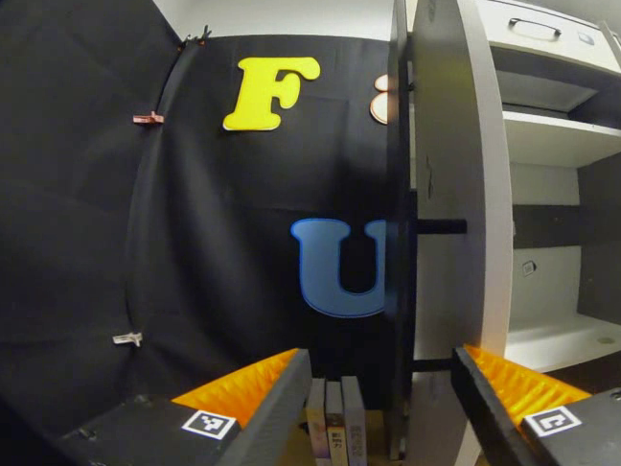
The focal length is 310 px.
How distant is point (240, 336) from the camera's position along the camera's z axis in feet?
2.792

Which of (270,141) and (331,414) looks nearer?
(331,414)

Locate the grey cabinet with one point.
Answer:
(562, 145)

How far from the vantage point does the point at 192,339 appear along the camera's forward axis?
82.9cm

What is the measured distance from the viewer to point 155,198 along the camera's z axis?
85.8 cm

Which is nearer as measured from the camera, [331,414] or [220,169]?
[331,414]

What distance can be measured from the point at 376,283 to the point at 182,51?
117.0 centimetres

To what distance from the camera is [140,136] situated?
0.835m

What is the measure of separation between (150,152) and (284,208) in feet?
1.587

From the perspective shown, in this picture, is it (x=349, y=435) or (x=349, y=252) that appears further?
(x=349, y=252)

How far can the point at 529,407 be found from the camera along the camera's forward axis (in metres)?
0.067

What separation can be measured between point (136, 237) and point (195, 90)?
57.7cm

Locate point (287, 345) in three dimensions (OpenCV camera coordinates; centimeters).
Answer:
(-8.0, 37.6, 85.5)

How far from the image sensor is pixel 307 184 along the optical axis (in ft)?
2.928

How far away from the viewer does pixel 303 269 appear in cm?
87.3

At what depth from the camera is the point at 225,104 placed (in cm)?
91.2

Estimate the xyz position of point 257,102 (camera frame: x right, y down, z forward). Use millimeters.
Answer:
(-192, -469, 904)

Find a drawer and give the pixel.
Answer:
(533, 30)

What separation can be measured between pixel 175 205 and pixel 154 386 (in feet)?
2.135
